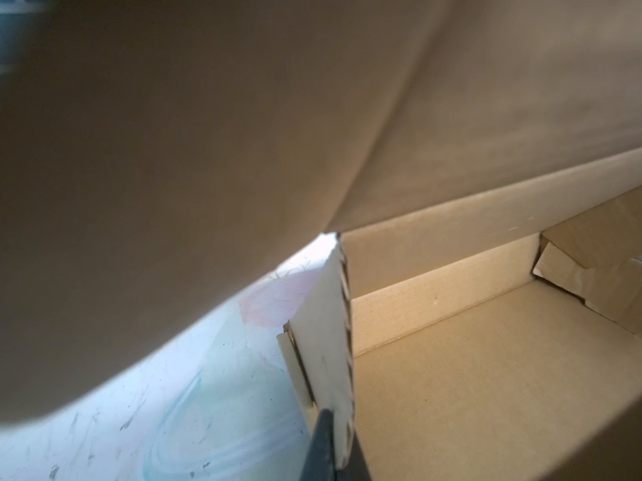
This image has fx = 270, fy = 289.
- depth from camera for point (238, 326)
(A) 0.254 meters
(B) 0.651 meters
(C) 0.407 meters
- (A) 0.254 meters
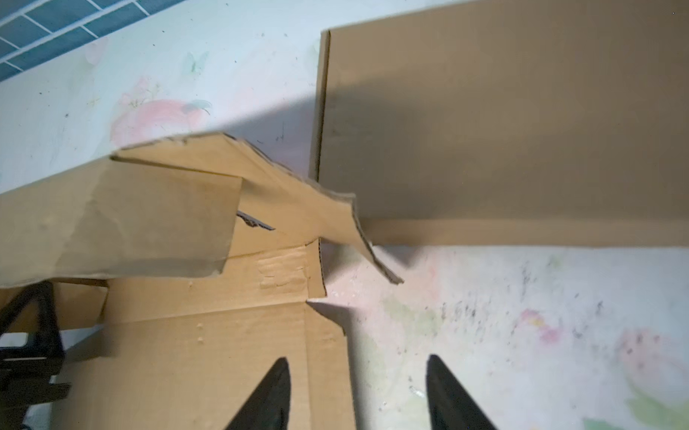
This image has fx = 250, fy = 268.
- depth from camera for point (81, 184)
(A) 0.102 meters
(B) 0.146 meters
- (A) 0.102 meters
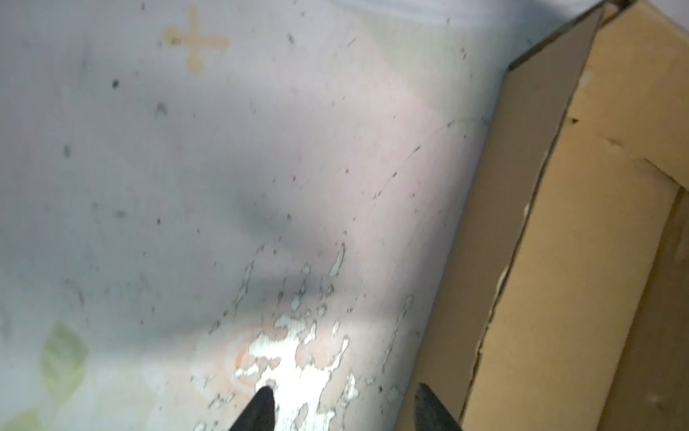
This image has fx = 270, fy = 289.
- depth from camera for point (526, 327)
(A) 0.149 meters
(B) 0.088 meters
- (A) 0.149 meters
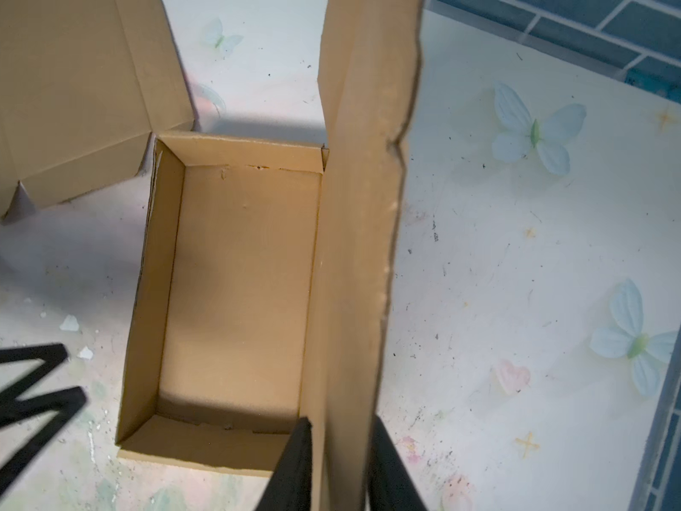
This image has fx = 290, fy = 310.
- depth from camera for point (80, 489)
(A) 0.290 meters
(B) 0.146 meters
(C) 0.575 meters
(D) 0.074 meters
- (A) 0.290 meters
